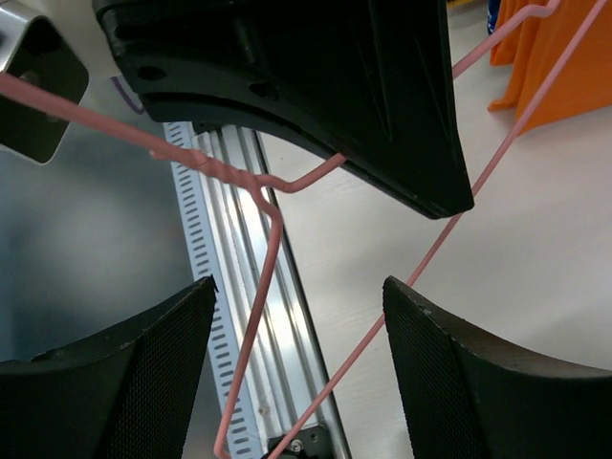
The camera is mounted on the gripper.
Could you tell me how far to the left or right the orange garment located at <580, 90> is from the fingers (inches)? 10.2 inches to the right.
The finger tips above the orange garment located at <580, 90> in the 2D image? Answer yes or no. No.
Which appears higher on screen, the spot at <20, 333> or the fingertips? The fingertips.
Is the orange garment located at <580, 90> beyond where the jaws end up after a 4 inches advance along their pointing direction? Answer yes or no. Yes.
